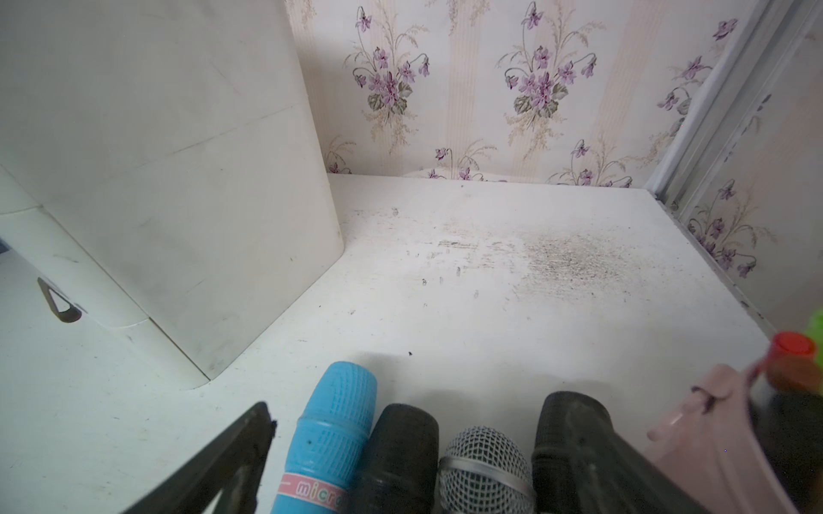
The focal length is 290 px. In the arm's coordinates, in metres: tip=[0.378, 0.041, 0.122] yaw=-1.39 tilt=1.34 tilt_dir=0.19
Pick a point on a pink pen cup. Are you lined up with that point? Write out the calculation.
Pink pen cup: at (721, 427)
Going straight down, the gripper lands at: (420, 492)
Gap right in the image ≈ 0.110 m
Gap up in the image ≈ 0.001 m
Image right, in the arm's axes = (cos(yaw), sin(yaw)) = (cos(-1.39), sin(-1.39)) = (0.180, -0.984)
Image up, in the arm's axes = (-sin(yaw), cos(yaw)) = (0.984, 0.180)
Move = gap right × image right + gap up × image up = 0.110 × (0.180, -0.984) + 0.001 × (0.984, 0.180) = (0.021, -0.108) m
New position = tip + move = (0.378, 0.041) + (0.021, -0.108) = (0.399, -0.067) m
Length of the move = √(0.021² + (-0.108)²) = 0.110 m
Lined up (within 0.02 m)? 0.110 ≥ 0.02, so no
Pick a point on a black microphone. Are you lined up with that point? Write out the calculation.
Black microphone: at (401, 444)
Going straight down, the gripper lands at: (420, 492)
Gap right in the image ≈ -0.010 m
Gap up in the image ≈ 0.019 m
Image right, in the arm's axes = (cos(yaw), sin(yaw)) = (cos(-1.39), sin(-1.39)) = (0.180, -0.984)
Image up, in the arm's axes = (-sin(yaw), cos(yaw)) = (0.984, 0.180)
Move = gap right × image right + gap up × image up = -0.010 × (0.180, -0.984) + 0.019 × (0.984, 0.180) = (0.017, 0.013) m
New position = tip + move = (0.378, 0.041) + (0.017, 0.013) = (0.395, 0.054) m
Length of the move = √(0.017² + 0.013²) = 0.021 m
Lined up (within 0.02 m)? 0.021 ≥ 0.02, so no
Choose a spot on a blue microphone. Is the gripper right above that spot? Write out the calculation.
Blue microphone: at (331, 427)
Going straight down, the gripper lands at: (420, 492)
Gap right in the image ≈ -0.050 m
Gap up in the image ≈ 0.026 m
Image right, in the arm's axes = (cos(yaw), sin(yaw)) = (cos(-1.39), sin(-1.39)) = (0.180, -0.984)
Image up, in the arm's axes = (-sin(yaw), cos(yaw)) = (0.984, 0.180)
Move = gap right × image right + gap up × image up = -0.050 × (0.180, -0.984) + 0.026 × (0.984, 0.180) = (0.017, 0.054) m
New position = tip + move = (0.378, 0.041) + (0.017, 0.054) = (0.395, 0.095) m
Length of the move = √(0.017² + 0.054²) = 0.057 m
Lined up (within 0.02 m)? 0.057 ≥ 0.02, so no
